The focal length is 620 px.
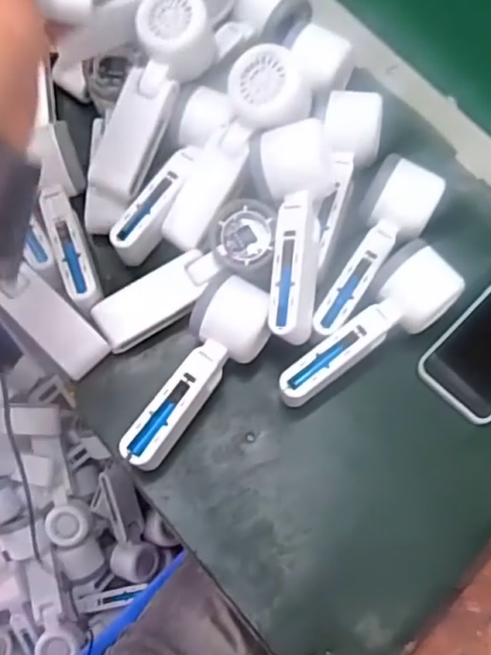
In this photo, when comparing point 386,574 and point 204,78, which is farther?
point 204,78

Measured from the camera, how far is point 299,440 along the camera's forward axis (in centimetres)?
48.6

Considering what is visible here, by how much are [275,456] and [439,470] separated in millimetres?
128

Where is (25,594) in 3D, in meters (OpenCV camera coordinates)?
(-0.283, 0.341, 0.758)

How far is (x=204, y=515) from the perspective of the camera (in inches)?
18.26

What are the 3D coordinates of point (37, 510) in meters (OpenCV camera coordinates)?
(-0.272, 0.240, 0.789)

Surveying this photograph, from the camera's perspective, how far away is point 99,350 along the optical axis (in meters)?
0.493

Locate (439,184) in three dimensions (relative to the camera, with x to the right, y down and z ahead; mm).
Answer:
(156, -112, 518)

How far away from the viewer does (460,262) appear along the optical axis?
539 mm

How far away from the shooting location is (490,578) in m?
0.406

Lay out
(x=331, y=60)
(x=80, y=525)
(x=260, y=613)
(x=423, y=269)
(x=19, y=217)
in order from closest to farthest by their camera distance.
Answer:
(x=19, y=217) < (x=260, y=613) < (x=423, y=269) < (x=331, y=60) < (x=80, y=525)

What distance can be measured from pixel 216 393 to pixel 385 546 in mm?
179

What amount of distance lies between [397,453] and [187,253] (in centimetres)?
23.4

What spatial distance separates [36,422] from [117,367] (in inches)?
14.54

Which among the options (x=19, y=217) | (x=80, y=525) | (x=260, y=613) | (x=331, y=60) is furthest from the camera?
(x=80, y=525)

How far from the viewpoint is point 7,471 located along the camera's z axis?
788mm

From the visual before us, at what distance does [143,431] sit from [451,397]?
24.3cm

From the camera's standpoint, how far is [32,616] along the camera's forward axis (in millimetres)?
764

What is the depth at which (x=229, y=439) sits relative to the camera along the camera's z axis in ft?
1.594

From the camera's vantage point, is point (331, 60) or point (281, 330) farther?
point (331, 60)

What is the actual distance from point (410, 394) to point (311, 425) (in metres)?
0.083

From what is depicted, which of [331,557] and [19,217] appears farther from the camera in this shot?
[331,557]

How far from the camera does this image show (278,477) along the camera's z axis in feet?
1.555
